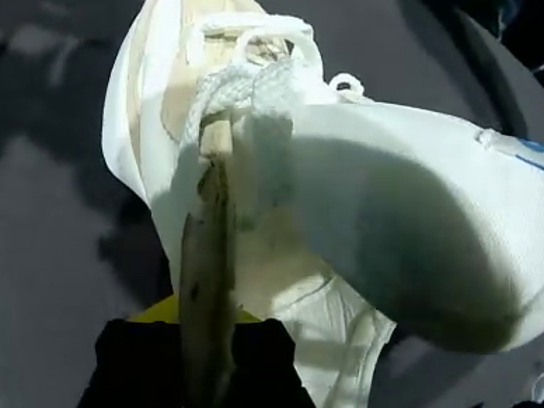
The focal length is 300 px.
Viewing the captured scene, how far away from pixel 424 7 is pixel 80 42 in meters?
0.42

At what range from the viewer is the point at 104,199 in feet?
0.64

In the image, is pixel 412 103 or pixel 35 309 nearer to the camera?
pixel 35 309

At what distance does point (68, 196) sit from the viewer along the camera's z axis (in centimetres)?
18.7

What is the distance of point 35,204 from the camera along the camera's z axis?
7.05 inches

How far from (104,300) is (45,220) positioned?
0.08 meters

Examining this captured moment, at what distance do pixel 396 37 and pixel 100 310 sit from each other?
1.301 feet

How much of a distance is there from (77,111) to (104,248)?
0.372ft

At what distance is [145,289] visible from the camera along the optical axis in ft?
0.66

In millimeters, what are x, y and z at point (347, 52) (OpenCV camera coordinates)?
(80, -144, 257)

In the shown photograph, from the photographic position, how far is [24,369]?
0.543ft

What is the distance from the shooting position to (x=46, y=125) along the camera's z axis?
0.600ft

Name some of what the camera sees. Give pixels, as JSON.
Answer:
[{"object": "laces", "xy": [254, 82]}]

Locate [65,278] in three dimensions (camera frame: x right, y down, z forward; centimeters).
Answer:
(-15.6, 6.2, 18.4)

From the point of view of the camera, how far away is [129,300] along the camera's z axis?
198 millimetres

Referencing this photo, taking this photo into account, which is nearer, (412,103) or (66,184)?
(66,184)

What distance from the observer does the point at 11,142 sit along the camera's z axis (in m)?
0.17
